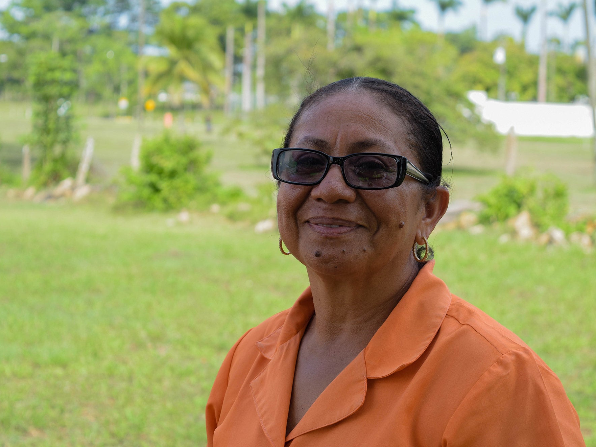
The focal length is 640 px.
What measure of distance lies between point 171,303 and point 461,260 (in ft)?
12.1

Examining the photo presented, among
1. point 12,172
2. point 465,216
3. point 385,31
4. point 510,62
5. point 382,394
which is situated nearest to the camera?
point 382,394

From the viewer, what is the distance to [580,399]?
4.48 m

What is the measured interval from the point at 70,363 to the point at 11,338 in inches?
32.6

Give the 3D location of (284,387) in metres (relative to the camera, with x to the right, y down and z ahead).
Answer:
(-0.04, 0.45, 1.76)

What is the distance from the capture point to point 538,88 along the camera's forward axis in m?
47.9

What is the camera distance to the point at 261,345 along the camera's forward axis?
1999mm

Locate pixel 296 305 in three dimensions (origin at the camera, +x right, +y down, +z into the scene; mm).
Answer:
(-3, 259, 2022)

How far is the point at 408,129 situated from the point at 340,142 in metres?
0.20

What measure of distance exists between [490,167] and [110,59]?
4625cm

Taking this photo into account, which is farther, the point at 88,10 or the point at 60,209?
the point at 88,10

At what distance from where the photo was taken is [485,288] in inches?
272

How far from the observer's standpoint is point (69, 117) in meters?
15.2

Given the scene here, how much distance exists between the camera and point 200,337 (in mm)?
5681

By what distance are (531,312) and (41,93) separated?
1254 centimetres

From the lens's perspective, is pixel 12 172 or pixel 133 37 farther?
pixel 133 37

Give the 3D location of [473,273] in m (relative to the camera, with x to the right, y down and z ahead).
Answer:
(2.09, 0.59, 7.52)

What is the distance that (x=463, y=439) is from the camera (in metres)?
1.33

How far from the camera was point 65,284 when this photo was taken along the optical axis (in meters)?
7.22

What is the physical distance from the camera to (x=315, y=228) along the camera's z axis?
1.71 metres

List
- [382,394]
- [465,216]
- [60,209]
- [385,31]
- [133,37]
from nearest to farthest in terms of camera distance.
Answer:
[382,394]
[465,216]
[60,209]
[385,31]
[133,37]

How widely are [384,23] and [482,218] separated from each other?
2614 inches

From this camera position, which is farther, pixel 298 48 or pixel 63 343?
pixel 298 48
